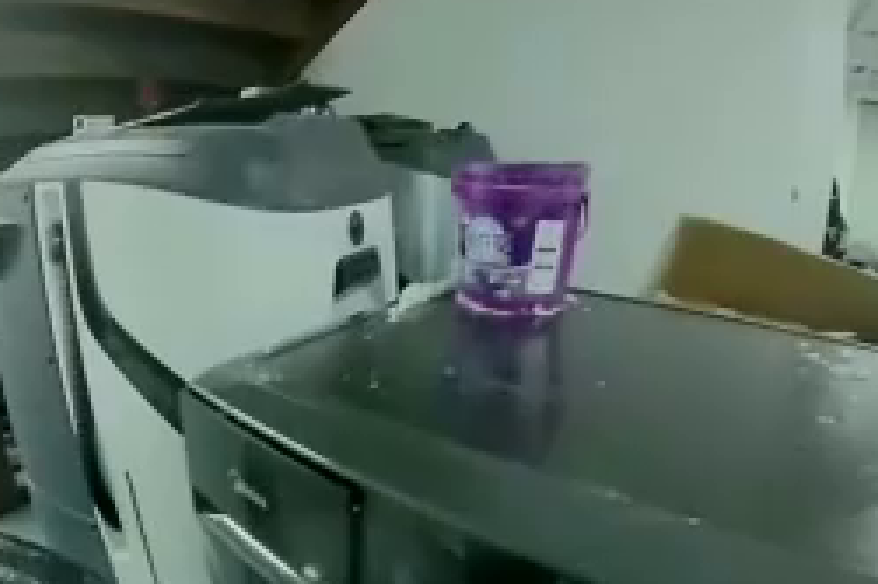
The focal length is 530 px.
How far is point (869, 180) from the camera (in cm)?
424.1
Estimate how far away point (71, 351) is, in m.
0.70
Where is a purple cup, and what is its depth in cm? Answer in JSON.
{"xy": [522, 215], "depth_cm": 55.4}
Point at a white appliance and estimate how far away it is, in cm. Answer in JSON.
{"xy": [159, 253], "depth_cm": 60.8}
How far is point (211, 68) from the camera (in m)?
1.70
